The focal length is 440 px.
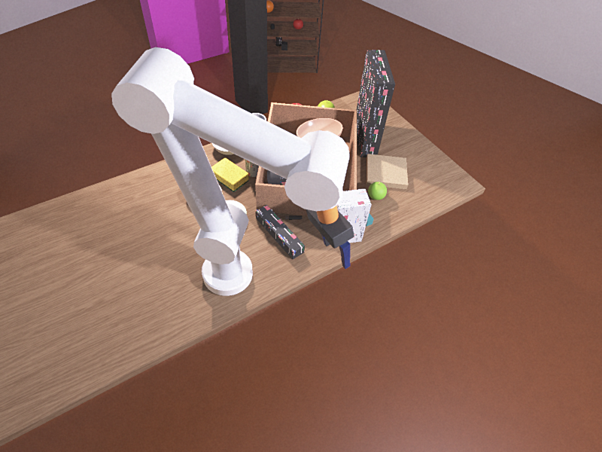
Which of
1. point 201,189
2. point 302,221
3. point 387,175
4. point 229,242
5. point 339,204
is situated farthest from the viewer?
point 387,175

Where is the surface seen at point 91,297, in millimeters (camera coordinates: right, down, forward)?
(-561, 190, 1190)

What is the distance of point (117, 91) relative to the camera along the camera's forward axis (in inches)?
29.52

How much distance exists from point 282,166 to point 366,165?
2.572 ft

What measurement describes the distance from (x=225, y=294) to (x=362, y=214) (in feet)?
1.43

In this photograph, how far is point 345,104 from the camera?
177.3 centimetres

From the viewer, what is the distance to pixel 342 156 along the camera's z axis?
0.84 m

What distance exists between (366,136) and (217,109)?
81.9cm

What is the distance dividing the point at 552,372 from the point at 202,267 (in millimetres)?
1746

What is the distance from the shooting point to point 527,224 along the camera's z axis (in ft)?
8.54

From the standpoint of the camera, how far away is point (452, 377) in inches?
79.22

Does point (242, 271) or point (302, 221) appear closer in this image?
point (242, 271)

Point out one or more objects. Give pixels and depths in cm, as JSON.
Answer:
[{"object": "box", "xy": [280, 232], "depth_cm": 131.1}, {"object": "sponge", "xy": [229, 175], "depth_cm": 144.7}]

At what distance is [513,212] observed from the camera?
104.62 inches

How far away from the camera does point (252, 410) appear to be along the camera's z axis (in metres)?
1.88

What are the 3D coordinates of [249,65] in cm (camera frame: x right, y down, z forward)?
(-32.0, -99.8, 276.2)

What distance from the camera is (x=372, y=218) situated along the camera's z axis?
137.8cm

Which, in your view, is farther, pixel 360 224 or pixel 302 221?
pixel 302 221
